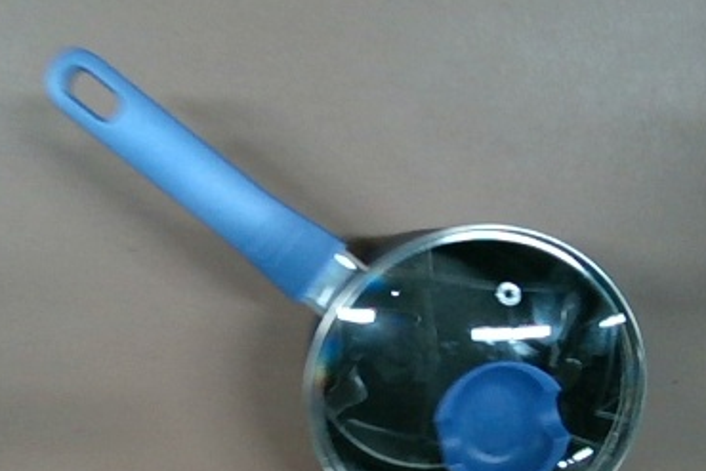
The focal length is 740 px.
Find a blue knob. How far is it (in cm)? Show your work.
Position in the image: (506, 437)
Endpoints: (441, 441), (558, 414)
Size in pixels = sqrt((558 - 441)**2 + (441 - 414)**2) = 120 px
Actual size ~ 5.5 cm
Depth = focal length * actual size / size in pixels = 740 * 5.5 / 120 = 33.9 cm
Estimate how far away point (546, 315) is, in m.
0.360
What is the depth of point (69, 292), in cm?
45.2
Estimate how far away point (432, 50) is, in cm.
42.1
